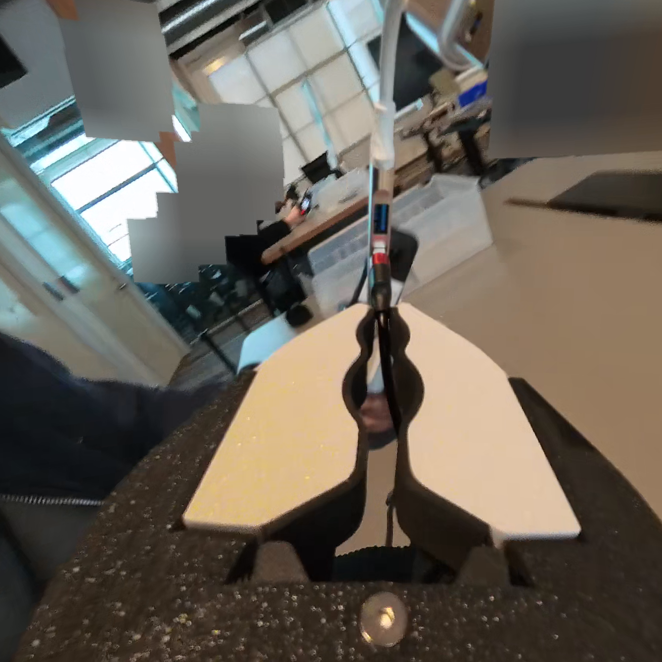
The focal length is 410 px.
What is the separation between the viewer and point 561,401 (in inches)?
11.66

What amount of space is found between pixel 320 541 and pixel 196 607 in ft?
0.080

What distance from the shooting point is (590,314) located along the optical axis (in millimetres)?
355

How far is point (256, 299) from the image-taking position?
4.813 metres

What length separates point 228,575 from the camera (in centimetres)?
6.0

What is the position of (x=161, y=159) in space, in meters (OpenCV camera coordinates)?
(-2.021, -2.105, 5.316)

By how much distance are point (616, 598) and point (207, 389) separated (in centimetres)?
48.1

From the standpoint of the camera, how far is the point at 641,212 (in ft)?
1.474

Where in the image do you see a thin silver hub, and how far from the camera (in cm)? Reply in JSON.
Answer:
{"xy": [381, 215], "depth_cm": 13.6}

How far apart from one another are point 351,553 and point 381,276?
0.784 ft

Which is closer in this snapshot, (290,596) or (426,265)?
(290,596)

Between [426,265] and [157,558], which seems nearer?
[157,558]

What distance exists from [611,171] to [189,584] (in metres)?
0.752

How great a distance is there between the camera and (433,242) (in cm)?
59.0

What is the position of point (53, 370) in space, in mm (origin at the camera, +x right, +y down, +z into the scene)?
(-257, 38, 421)

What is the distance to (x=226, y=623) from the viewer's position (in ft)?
0.166

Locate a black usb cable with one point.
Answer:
(389, 378)

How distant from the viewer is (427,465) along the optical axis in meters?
0.073
